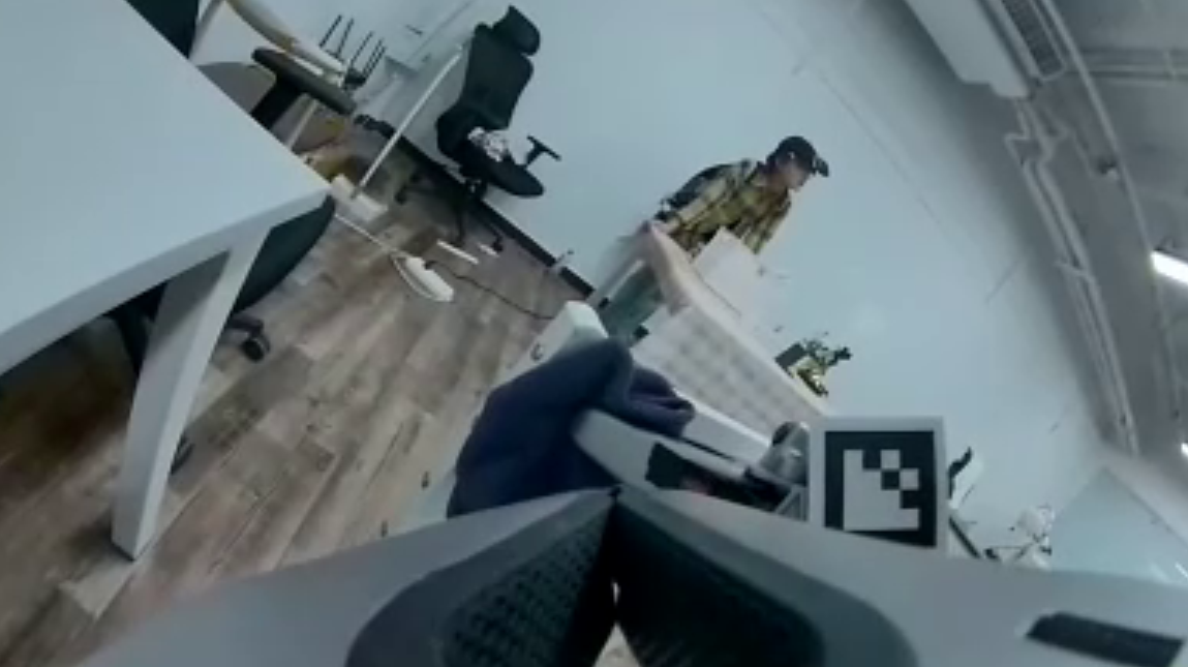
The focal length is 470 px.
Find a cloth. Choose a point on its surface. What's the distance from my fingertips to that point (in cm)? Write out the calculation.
Where the fingertips would meet: pixel (642, 489), depth ≈ 11.0 cm
Cloth: pixel (541, 426), depth ≈ 24.5 cm
Forward = object depth − fingertip depth = 24.5 − 11.0 = 13.5 cm
Right of the fingertips ≈ -4.6 cm
Down from the fingertips ≈ 2.9 cm
Straight-line distance = √(forward² + right² + down²) = √(13.5² + (-4.6)² + 2.9²) = 14.6 cm
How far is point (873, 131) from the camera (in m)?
2.80
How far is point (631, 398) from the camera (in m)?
0.25
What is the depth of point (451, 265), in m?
2.07
